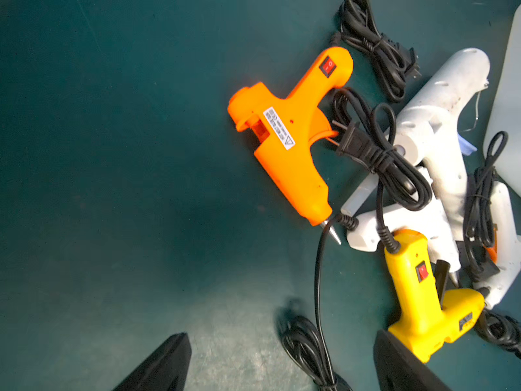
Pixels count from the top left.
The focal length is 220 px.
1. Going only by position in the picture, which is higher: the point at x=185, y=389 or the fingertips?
the fingertips
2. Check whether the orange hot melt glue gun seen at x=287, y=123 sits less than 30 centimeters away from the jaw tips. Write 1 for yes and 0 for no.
1
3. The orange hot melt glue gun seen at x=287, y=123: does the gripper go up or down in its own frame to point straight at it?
up
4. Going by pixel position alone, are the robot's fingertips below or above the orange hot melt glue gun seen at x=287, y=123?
below
